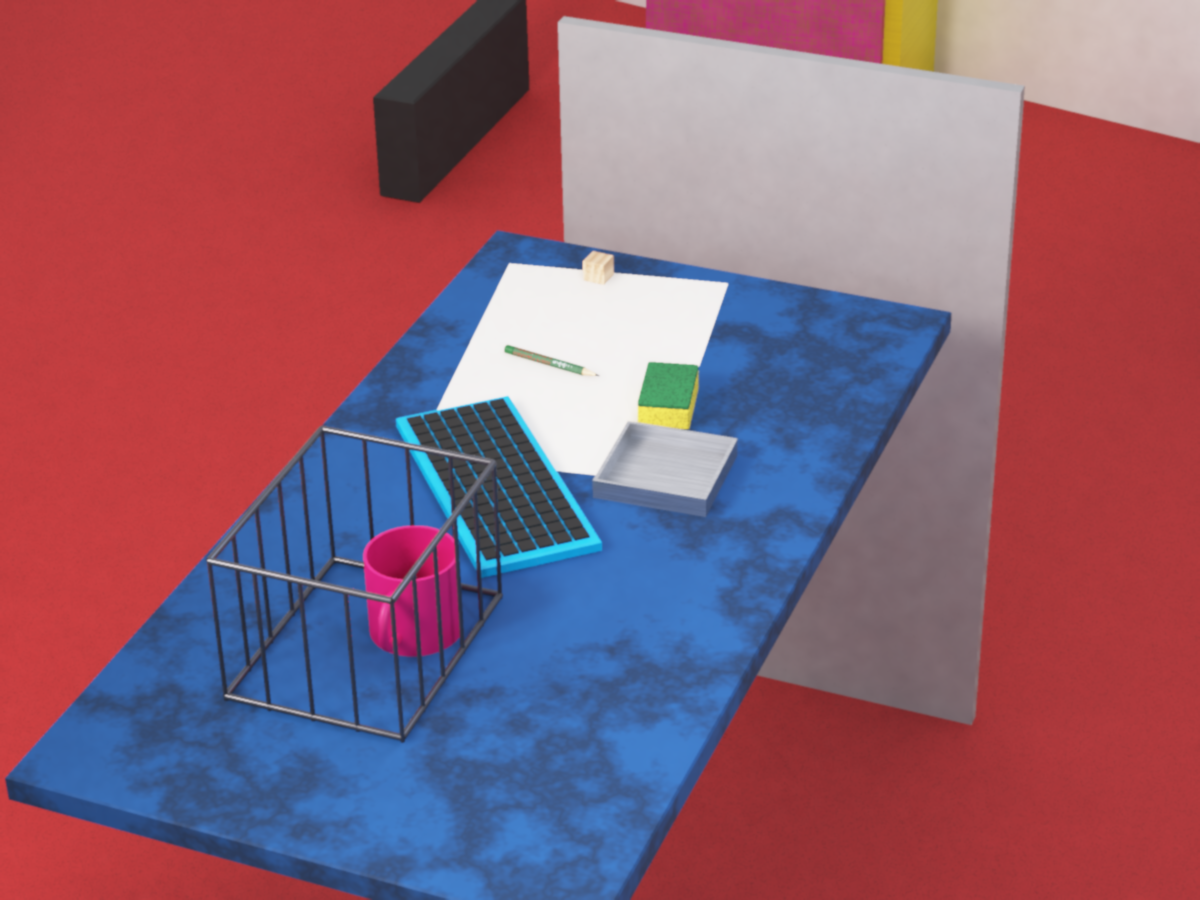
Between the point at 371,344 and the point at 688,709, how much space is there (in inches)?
87.11

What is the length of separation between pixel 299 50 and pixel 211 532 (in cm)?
179.3

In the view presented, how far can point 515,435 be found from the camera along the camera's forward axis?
9.218ft

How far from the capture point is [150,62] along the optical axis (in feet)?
18.207

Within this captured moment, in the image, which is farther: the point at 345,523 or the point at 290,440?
the point at 290,440

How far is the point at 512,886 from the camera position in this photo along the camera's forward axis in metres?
2.246

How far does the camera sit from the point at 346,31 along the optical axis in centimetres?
566.4

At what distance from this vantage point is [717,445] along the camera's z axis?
9.172 feet

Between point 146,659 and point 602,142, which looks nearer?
point 146,659

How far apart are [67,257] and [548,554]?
2.442 meters

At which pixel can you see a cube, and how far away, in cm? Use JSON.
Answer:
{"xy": [598, 268], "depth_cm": 310.2}

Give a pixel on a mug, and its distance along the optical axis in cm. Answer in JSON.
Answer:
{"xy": [387, 574], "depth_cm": 256.0}

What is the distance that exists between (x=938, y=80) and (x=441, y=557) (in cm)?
99.7

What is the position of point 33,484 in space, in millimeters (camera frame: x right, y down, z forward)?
(-915, 56, 4211)

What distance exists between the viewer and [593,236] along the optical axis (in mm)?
3471

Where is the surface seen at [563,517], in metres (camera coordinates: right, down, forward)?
(-0.038, 0.069, 2.679)

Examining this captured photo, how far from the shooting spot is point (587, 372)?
2.934 meters

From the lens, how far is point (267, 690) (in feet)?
7.997
